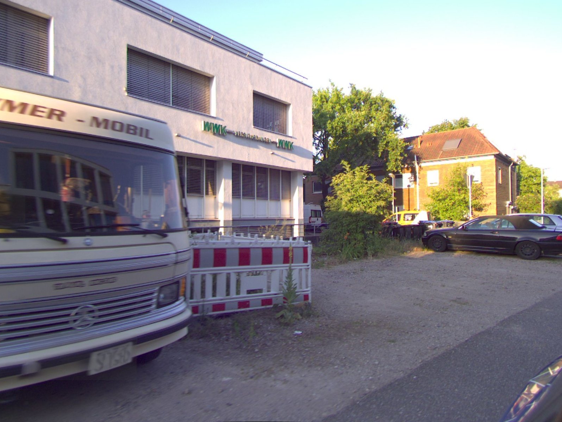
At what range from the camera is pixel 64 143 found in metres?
2.73

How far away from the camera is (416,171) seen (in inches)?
1268

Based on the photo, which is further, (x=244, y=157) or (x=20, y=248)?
(x=244, y=157)

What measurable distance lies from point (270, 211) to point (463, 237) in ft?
30.7

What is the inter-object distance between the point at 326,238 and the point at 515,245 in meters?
6.03

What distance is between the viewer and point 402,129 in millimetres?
33766

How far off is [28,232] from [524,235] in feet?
43.6

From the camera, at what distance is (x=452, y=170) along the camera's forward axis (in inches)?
1104

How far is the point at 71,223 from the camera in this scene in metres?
2.77

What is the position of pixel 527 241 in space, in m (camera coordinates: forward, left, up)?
(11.60, -7.82, -0.94)

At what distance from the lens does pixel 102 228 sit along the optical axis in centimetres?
255

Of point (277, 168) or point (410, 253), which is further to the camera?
point (277, 168)

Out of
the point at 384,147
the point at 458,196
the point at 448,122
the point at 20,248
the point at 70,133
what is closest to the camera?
the point at 20,248

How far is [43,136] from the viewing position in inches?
104

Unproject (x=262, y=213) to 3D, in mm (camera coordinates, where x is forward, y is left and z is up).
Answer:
(18355, 974, -117)

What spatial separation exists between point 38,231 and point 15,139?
2.29 feet

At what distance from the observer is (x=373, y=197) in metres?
12.3

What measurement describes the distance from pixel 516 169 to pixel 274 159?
2737 cm

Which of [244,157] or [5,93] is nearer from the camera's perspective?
[5,93]

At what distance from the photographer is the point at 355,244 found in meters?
12.1

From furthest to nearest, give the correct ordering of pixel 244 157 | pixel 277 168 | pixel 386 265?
pixel 277 168
pixel 244 157
pixel 386 265

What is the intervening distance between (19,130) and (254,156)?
1427 cm

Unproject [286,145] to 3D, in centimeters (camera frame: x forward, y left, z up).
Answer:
(1825, -28, 328)
